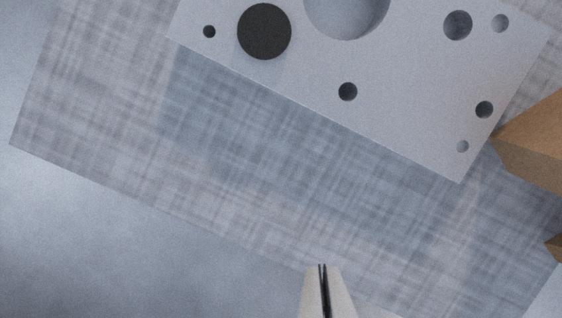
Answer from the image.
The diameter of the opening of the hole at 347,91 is 12 mm.
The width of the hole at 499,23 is 11 mm.
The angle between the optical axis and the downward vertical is 13°.
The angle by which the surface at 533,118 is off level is 90°.
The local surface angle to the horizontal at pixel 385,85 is 0°.
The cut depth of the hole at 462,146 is 5 mm.
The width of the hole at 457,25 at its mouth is 18 mm.
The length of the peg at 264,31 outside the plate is 12 mm.
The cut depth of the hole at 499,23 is 6 mm.
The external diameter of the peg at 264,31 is 31 mm.
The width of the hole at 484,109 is 11 mm.
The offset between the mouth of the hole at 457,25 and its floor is 23 mm.
